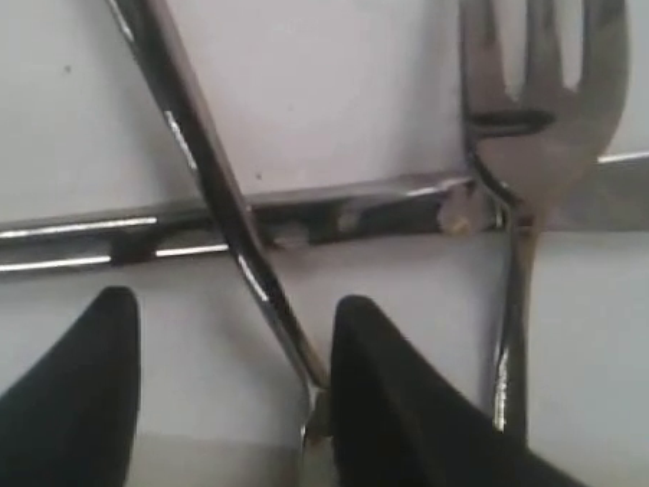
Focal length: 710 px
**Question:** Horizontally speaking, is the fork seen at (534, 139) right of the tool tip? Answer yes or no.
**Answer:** Yes.

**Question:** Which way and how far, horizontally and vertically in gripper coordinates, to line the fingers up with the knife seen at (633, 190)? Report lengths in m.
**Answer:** Right 0.069 metres, up 0.029 metres.

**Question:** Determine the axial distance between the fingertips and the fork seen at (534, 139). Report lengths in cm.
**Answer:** 1.2 centimetres.

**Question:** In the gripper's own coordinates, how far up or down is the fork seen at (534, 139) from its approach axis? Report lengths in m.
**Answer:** Up 0.039 metres.

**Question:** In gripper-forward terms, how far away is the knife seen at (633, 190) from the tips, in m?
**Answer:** 0.014 metres.

